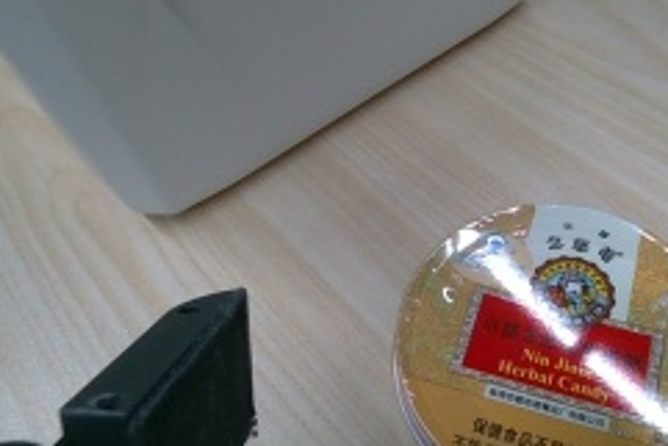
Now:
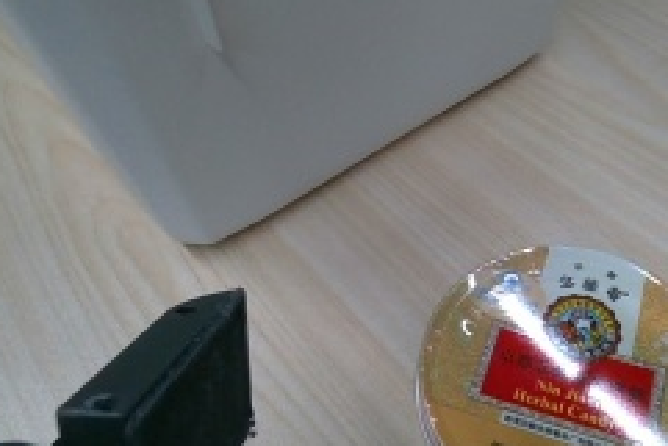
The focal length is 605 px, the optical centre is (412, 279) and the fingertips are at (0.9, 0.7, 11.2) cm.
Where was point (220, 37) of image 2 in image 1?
out of view
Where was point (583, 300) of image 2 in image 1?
[573, 262]
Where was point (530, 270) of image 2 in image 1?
[516, 231]
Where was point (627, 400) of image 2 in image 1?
[623, 368]
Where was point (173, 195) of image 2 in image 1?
[125, 161]
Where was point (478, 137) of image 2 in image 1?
[459, 91]
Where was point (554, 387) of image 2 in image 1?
[542, 356]
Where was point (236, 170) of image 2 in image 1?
[195, 132]
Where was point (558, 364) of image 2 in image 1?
[546, 331]
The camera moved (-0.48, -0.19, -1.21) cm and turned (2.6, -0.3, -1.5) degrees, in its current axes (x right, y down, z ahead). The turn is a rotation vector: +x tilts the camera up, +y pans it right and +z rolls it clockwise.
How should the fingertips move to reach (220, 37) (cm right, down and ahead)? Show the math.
In image 1: out of view, so can't triangulate
Estimated depth ≈ 13.0 cm
Right of the camera = (x - centre x) · depth / focal length = (220 - 412) · 13.0 / 605 = -4.1 cm
Down from the camera = (y - centre y) · depth / focal length = (37 - 279) · 13.0 / 605 = -5.2 cm
Offset = (right, down, depth) - fingertips = (-4.1, -5.2, 13.0) - (0.9, 0.7, 11.2) = (-5.0, -5.9, 1.8) cm
Between the fingers? no
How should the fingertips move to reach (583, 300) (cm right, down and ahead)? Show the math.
In image 1: (573, 262)
Lens distortion: small
Corrected for the turn = (573, 262) rotated by (-2.6, 0.3, 1.5) degrees = (576, 294)
Disparity in x = 576 - 583 = -7 px, too small to triangulate
Estimated depth ≈ 14.8 cm
Right of the camera = (x - centre x) · depth / focal length = (583 - 412) · 14.8 / 605 = 4.2 cm
Down from the camera = (y - centre y) · depth / focal length = (300 - 279) · 14.8 / 605 = 0.5 cm
Offset = (right, down, depth) - fingertips = (4.2, 0.5, 14.8) - (0.9, 0.7, 11.2) = (3.3, -0.2, 3.6) cm
Between the fingers? no
